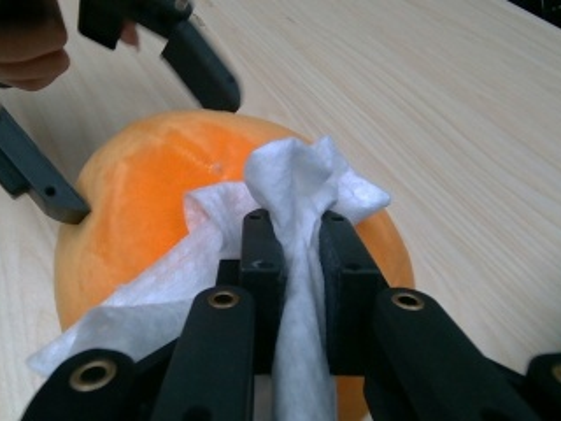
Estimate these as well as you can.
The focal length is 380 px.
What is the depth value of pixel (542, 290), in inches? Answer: about 8.7 inches
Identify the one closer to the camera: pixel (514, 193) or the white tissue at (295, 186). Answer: the white tissue at (295, 186)
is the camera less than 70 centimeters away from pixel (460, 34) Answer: yes
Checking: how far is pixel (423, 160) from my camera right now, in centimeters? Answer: about 27.2 centimeters
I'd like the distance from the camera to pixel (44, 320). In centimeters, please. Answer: about 17.4 centimeters
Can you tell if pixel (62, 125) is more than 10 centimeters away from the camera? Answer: yes
